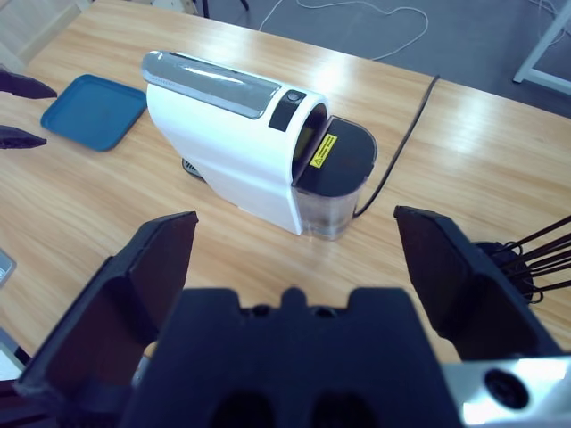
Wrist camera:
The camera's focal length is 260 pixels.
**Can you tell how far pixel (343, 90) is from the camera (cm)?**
Approx. 54.4 centimeters.

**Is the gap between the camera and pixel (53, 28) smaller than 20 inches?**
Nope.

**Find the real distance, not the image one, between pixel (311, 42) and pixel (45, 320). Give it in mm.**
Approx. 1933 millimeters.

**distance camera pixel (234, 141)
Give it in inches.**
Approx. 11.0 inches.

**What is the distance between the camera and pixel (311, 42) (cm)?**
Approx. 170.8 centimeters.

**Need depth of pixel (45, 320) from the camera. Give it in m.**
Approx. 0.434 meters.

